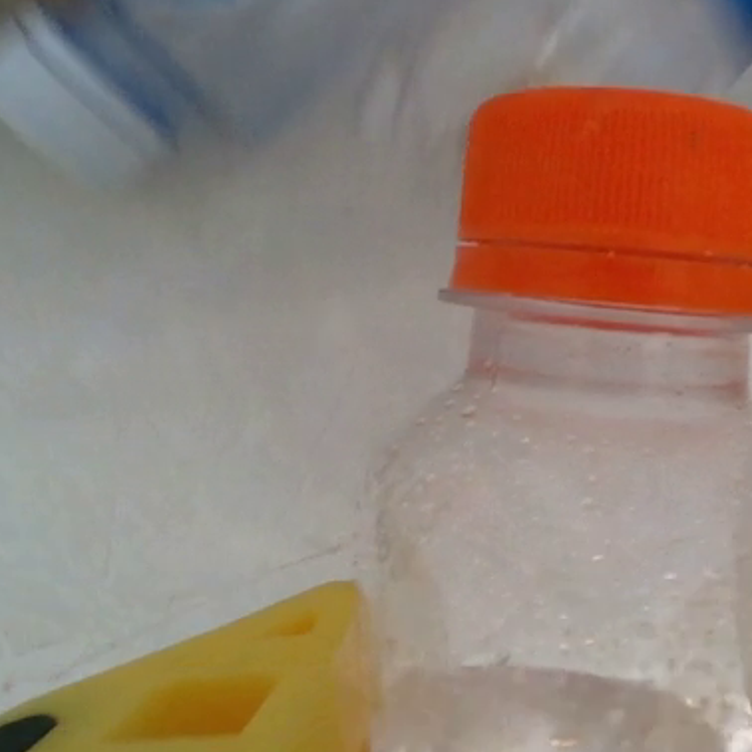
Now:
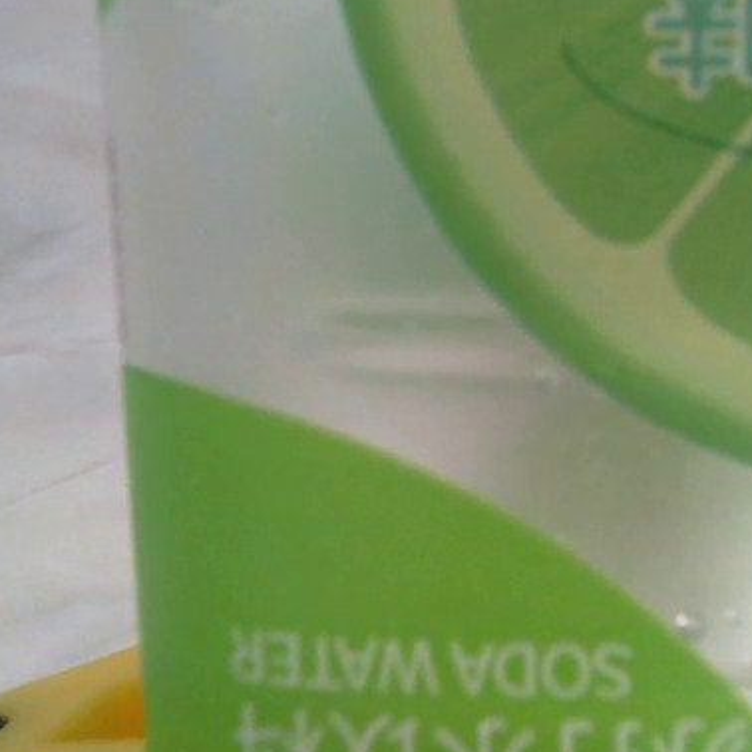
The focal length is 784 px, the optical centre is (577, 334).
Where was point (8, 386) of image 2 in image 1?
out of view
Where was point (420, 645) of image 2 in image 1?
moved
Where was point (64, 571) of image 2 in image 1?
out of view
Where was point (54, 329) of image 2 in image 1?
out of view
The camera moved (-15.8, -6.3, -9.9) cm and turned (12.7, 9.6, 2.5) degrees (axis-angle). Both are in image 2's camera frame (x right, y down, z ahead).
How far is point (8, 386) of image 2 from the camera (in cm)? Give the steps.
In image 1: out of view, so can't triangulate
Estimated depth ~ 21.3 cm
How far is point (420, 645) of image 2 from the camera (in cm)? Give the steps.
In image 1: it moved, so can't triangulate
Estimated depth ~ 5.2 cm
